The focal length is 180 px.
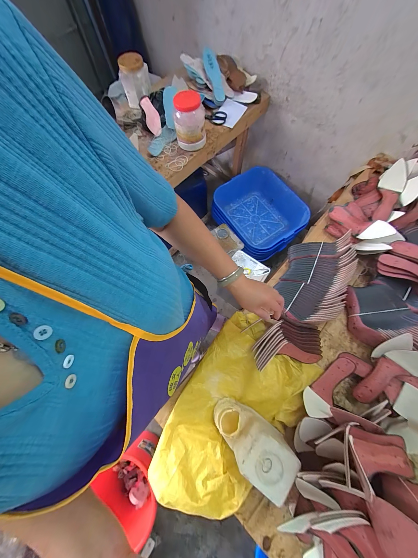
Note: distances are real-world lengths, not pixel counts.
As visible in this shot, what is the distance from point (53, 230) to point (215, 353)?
546mm

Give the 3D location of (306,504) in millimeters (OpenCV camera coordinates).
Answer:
(236, 547, 438)

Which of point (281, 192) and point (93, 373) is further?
point (281, 192)

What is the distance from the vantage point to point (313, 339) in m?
0.58

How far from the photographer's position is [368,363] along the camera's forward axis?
1.835ft

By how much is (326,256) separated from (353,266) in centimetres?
10.4

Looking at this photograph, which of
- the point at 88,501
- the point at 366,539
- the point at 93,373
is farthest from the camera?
the point at 366,539

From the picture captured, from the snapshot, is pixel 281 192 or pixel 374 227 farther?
pixel 281 192

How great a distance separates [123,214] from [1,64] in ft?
0.32

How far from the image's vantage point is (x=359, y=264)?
72.1 cm

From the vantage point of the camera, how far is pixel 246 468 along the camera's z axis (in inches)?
16.24

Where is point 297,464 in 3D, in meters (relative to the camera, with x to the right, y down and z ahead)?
(0.205, 0.432, 0.421)

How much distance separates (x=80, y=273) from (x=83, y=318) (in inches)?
1.52

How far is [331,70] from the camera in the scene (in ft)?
2.58

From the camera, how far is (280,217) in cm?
139.7

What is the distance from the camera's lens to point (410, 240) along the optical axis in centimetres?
63.6

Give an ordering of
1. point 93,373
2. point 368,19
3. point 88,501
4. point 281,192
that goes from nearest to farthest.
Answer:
point 93,373 < point 88,501 < point 368,19 < point 281,192

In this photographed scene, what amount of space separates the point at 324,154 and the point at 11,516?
1536mm

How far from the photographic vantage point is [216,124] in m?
0.98

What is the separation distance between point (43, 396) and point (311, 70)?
4.539 ft

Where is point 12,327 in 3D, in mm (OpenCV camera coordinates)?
(-130, 32, 119)

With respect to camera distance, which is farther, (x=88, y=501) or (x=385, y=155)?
(x=385, y=155)

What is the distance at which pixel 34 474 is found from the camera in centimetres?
13.9
